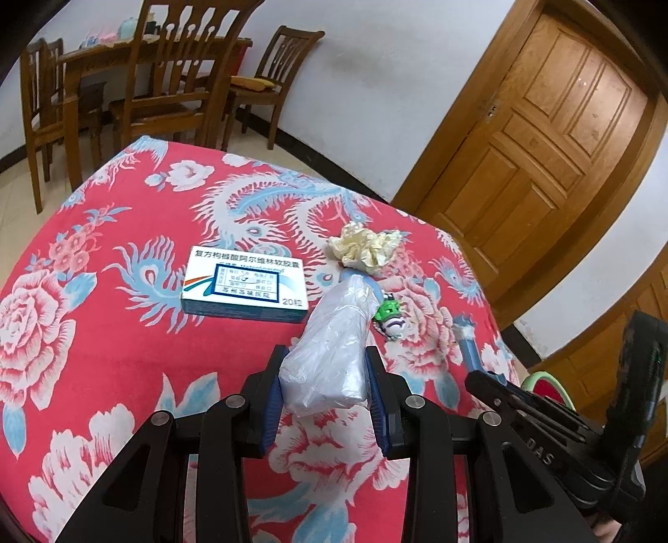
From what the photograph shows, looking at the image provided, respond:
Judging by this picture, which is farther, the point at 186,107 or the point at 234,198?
the point at 186,107

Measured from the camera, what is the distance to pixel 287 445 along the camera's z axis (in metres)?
0.134

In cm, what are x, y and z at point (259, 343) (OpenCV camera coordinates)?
(-4.8, 3.9, 17.1)

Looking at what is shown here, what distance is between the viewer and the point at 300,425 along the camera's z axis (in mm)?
145

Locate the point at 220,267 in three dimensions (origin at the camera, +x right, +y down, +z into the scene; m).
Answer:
(-0.077, -0.013, 0.173)

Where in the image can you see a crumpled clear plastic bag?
(334, 346)

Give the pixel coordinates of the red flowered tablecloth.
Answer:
(104, 334)

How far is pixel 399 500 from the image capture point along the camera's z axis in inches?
5.06

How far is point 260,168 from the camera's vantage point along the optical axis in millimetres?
316

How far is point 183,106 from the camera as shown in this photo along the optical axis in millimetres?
695

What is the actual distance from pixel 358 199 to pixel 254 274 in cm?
23.6

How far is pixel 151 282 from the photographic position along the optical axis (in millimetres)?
162

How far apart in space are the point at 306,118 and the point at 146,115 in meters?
1.096

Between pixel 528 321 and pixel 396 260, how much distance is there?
4.396ft

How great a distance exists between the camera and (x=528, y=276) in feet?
3.771

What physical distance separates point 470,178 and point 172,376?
1.604 meters

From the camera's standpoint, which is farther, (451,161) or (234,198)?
(451,161)

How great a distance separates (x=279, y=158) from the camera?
1.543 m

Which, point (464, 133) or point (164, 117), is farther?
point (464, 133)
